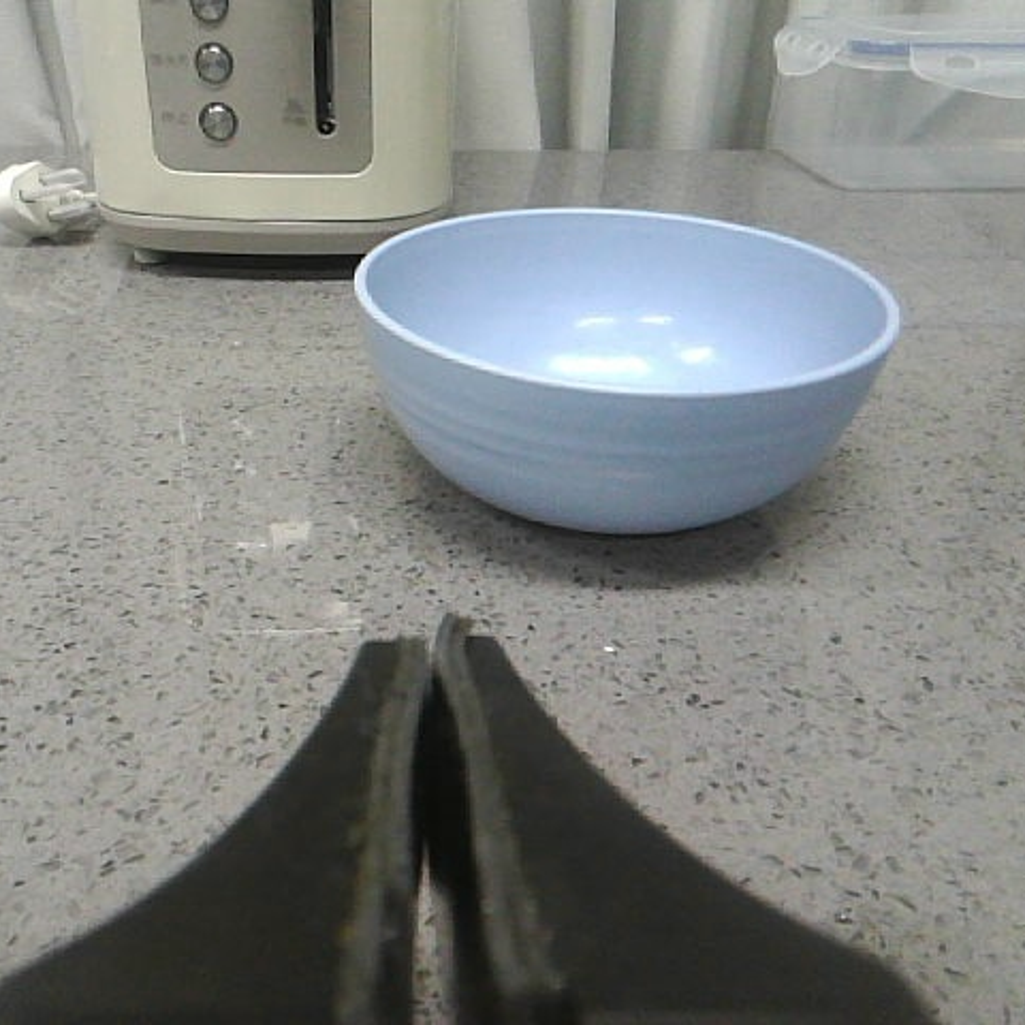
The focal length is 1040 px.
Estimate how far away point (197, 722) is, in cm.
20.4
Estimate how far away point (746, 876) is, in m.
0.174
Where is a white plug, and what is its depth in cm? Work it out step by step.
Pixel: (39, 199)
Edges: (40, 163), (40, 238)
Size in the image = 238 − 163 = 75 px
Real size ≈ 3.3 cm
Distance = focal length × real size ÷ size in the image = 1040 × 3.3 ÷ 75 = 45.8 cm
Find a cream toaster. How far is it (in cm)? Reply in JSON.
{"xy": [270, 118], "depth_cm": 39.6}
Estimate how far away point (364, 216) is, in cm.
41.7
